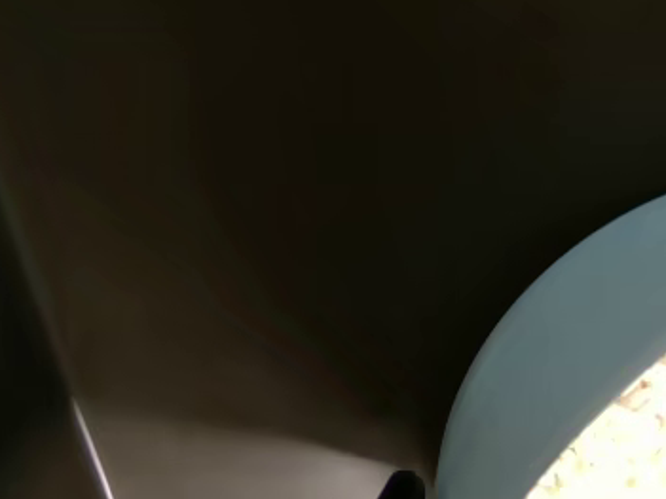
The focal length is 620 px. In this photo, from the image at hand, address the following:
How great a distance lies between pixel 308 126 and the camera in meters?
0.087

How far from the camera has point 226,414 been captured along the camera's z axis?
10.1cm

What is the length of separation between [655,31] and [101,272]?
85 millimetres

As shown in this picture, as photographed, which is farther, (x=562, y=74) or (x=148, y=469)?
(x=148, y=469)

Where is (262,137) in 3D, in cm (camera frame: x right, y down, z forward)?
(-0.9, -1.5, 8.8)

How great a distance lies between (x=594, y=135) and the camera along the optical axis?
0.085 metres

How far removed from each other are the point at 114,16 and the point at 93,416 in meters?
0.059

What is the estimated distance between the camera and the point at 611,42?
8.2cm

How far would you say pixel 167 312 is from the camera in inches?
3.79

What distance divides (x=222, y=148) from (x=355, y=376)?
40 millimetres

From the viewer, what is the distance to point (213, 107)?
0.087 m

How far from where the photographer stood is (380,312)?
0.095 metres

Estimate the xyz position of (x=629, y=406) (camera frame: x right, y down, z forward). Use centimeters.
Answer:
(4.8, 2.6, 9.3)

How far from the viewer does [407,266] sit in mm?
93

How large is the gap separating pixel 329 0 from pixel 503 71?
2.5cm

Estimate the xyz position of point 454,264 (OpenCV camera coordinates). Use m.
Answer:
(0.019, 0.002, 0.092)

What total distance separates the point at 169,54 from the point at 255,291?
1.33 inches

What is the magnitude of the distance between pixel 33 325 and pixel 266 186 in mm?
40

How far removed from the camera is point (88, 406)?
0.334 feet
